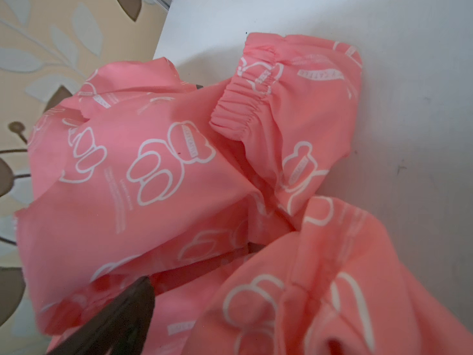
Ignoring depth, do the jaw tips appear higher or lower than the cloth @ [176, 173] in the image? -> lower
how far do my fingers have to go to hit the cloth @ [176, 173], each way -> left by 4.8 cm; up by 2.3 cm; forward by 5.5 cm
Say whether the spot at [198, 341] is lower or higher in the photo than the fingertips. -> lower
